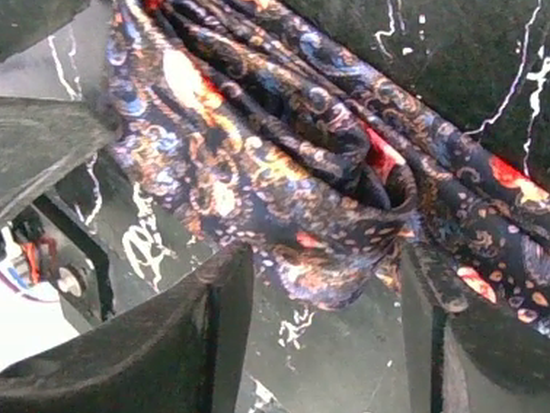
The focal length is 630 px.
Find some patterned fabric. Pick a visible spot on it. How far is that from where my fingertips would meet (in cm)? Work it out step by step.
Where the fingertips would meet: pixel (322, 254), depth: about 14.9 cm
Patterned fabric: pixel (288, 151), depth: about 14.5 cm
Ahead = object depth - fingertip depth = 14.5 - 14.9 = -0.4 cm
Right of the fingertips: about -0.8 cm
Down from the fingertips: about -2.4 cm
Straight-line distance = sqrt(ahead^2 + right^2 + down^2) = sqrt((-0.4)^2 + (-0.8)^2 + (-2.4)^2) = 2.6 cm
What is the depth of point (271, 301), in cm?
24.2
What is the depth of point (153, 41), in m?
0.151
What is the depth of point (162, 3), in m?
0.160
